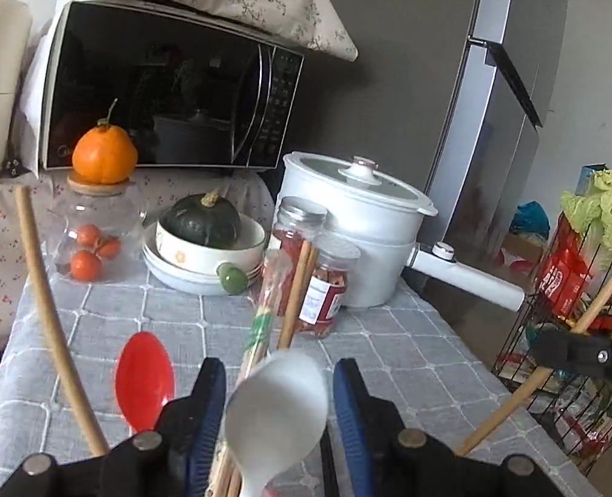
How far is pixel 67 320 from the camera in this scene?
0.333m

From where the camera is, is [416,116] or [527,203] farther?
[527,203]

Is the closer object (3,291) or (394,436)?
(394,436)

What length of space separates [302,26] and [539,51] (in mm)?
714

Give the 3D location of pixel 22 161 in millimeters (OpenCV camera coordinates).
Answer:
(-439, -147, 451)

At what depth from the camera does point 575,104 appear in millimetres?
2134

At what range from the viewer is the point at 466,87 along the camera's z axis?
0.627m

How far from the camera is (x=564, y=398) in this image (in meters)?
0.461

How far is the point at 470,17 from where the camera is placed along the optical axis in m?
0.589

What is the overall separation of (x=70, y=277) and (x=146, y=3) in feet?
1.270

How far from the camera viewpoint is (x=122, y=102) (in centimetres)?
45.9

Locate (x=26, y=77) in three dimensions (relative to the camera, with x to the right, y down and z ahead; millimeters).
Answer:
(-424, -279, 414)

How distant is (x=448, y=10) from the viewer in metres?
0.615

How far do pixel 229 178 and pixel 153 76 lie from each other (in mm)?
271

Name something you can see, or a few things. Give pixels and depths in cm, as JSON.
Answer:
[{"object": "red spoon", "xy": [144, 374], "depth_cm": 14.3}, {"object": "orange", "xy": [104, 155], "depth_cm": 36.4}, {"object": "microwave", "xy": [175, 88], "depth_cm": 51.1}, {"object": "green squash", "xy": [205, 240], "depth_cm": 44.9}, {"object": "long wooden stick", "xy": [44, 307], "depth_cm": 8.4}, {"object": "white spoon", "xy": [275, 410], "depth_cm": 11.0}]

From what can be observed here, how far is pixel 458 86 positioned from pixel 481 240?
49.9 cm

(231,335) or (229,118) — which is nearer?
(231,335)

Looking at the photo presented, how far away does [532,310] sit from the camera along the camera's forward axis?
53.4 cm
